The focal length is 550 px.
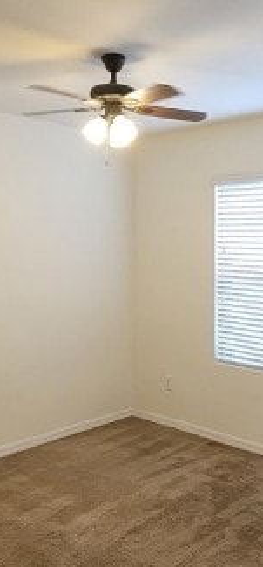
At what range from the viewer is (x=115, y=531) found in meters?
3.07

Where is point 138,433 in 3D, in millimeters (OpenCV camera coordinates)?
(68, 1246, 4676)

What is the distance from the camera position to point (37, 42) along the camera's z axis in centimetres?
258

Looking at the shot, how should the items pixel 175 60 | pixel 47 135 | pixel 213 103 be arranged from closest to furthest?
pixel 175 60 < pixel 213 103 < pixel 47 135

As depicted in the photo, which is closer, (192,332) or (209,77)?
(209,77)

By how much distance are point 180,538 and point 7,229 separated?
7.95 ft

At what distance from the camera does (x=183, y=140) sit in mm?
4537

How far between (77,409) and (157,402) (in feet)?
2.39

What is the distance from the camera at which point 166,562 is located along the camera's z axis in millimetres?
2760

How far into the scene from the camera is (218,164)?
14.2 ft

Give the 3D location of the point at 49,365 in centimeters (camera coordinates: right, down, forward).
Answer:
(-65, 65, 449)

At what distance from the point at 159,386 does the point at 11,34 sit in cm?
328

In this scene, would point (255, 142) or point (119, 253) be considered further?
point (119, 253)

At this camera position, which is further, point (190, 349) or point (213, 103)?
point (190, 349)

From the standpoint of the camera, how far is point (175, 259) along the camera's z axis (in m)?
4.73

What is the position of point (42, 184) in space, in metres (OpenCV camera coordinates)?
(-0.69, -0.78, 4.34)

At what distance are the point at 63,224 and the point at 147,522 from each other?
2.36 m

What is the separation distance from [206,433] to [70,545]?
6.15 feet

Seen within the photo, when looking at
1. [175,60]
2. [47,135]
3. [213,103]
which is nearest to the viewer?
[175,60]

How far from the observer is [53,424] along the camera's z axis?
4.54 meters

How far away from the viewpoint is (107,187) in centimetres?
480

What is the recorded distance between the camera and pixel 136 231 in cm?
503

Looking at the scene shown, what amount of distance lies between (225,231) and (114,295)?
1.20m
